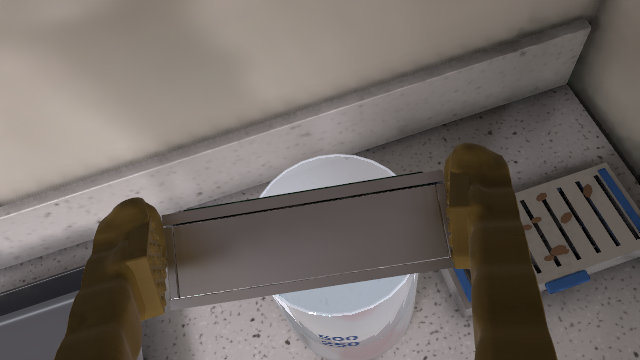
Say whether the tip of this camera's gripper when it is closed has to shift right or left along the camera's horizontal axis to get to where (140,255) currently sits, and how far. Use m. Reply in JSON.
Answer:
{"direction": "left", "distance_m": 0.041}

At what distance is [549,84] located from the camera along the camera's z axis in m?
0.606

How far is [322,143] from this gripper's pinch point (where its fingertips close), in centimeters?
39.7

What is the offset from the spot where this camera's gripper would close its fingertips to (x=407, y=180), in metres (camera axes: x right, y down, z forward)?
(0.033, -0.008, -0.006)

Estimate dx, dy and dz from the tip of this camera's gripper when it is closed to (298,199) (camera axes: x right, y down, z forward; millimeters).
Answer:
(-2, -2, -5)

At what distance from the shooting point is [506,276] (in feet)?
0.335

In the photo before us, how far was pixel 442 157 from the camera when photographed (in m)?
0.589

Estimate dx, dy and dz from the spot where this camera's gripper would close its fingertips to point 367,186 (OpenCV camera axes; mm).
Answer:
(20, -6, -6)

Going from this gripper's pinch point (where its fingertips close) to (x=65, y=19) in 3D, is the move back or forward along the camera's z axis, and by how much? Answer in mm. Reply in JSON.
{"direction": "forward", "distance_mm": 199}

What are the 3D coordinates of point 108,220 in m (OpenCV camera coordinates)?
(-0.063, 0.012, 0.159)

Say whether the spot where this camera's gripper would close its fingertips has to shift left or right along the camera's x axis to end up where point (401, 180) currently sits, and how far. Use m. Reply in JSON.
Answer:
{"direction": "right", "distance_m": 0.031}

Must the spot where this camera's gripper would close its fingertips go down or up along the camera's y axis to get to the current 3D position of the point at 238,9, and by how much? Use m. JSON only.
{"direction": "up", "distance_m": 0.139}

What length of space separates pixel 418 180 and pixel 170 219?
79 mm

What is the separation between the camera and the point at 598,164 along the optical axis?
56.3 centimetres

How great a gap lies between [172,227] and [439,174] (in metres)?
0.086

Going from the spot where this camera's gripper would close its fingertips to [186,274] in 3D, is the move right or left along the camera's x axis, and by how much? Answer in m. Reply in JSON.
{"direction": "left", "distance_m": 0.036}

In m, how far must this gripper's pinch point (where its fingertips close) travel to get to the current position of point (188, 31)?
0.286

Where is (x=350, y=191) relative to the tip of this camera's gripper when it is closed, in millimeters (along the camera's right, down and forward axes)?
(15, -5, -6)

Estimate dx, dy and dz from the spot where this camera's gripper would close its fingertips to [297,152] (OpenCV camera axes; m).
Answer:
(-0.019, -0.038, 0.394)
